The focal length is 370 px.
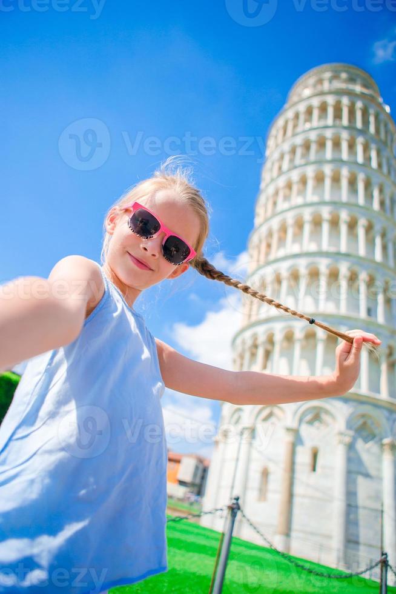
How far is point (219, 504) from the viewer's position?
18438 mm

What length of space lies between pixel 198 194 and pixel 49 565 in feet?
3.88

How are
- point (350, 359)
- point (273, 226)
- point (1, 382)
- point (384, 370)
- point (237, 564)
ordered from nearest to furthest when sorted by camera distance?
point (350, 359) < point (237, 564) < point (1, 382) < point (384, 370) < point (273, 226)

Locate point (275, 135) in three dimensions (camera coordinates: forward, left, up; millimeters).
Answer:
(29375, -6151, 12858)

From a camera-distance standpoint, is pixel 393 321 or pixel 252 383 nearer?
pixel 252 383

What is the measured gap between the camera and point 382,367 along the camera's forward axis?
18547 millimetres

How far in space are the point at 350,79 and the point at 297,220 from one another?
14.3 m

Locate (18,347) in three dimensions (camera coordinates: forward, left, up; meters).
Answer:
(0.56, 0.27, -0.08)

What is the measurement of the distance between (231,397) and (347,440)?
1721cm

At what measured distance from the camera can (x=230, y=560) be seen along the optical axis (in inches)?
314

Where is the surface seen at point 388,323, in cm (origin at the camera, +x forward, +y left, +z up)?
(2055, -1061, -147)

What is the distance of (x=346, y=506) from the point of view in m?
15.4

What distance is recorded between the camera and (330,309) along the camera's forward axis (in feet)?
64.5

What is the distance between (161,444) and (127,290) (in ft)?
1.68

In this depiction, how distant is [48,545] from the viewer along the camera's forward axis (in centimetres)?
75

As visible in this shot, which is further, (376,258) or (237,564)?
(376,258)

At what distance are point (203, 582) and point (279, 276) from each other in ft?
58.6

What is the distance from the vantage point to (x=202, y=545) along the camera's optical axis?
400 inches

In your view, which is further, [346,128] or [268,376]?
[346,128]

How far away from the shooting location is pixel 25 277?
63 cm

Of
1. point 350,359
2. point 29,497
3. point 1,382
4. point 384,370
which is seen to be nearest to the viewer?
point 29,497

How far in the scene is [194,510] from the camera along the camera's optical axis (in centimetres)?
2436

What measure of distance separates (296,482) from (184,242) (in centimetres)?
1762
